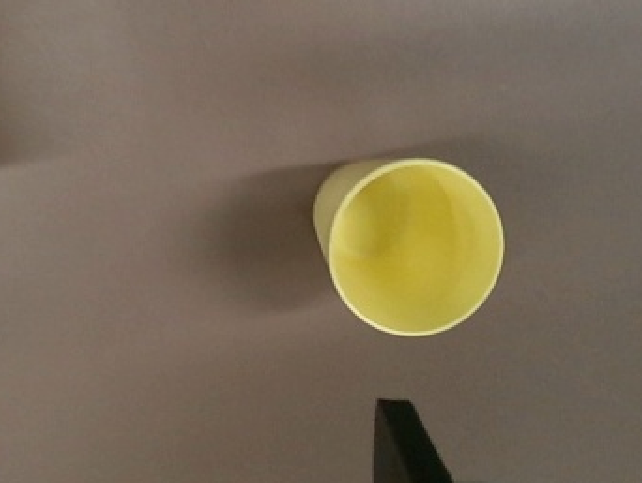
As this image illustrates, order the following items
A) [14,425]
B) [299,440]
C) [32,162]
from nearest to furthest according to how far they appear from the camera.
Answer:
[32,162] < [14,425] < [299,440]

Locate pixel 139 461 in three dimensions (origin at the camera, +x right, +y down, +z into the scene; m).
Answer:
(-0.100, 0.120, 0.400)

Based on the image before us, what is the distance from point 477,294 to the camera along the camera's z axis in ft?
1.090

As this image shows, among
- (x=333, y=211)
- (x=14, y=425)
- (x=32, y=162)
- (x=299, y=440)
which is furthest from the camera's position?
(x=299, y=440)

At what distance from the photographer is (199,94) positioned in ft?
1.190

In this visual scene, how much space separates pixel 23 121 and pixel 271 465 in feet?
0.756

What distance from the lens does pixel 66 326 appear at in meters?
0.375

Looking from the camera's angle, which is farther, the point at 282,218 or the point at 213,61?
the point at 282,218

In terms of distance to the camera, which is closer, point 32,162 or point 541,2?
point 32,162

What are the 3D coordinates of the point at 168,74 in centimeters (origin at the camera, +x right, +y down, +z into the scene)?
(-7.7, -8.5, 35.7)

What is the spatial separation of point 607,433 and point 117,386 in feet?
0.927

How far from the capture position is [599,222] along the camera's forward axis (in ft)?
1.391

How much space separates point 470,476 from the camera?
444 mm

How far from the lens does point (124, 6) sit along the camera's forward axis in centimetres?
34.5

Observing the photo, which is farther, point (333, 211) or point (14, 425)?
point (14, 425)

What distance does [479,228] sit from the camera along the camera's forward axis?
339mm

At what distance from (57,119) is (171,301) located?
112 mm

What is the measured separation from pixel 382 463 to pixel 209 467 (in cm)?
27.9

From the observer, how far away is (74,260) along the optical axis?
36.8 centimetres

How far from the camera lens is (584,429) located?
452 mm

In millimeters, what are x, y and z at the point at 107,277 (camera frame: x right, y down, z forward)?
(-112, 19, 373)

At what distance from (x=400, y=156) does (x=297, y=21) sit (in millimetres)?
90

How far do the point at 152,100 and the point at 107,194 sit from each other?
54mm
